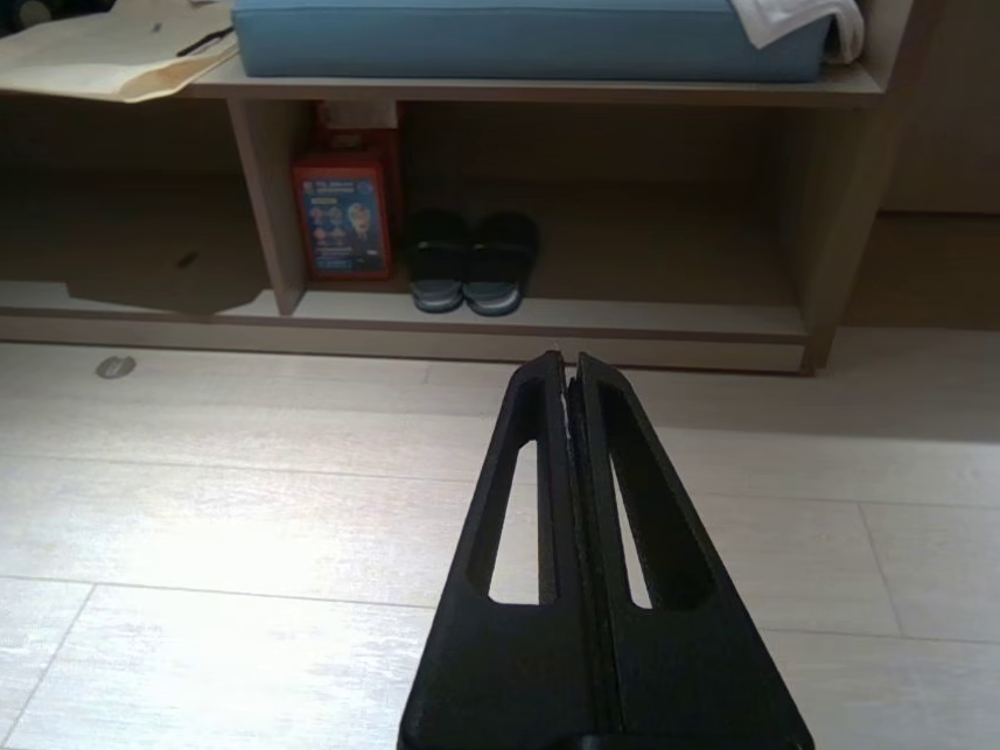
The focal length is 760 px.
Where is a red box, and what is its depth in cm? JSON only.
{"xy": [335, 176], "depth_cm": 113.0}
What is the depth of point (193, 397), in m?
1.144
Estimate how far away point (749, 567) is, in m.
0.905
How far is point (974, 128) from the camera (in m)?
1.390
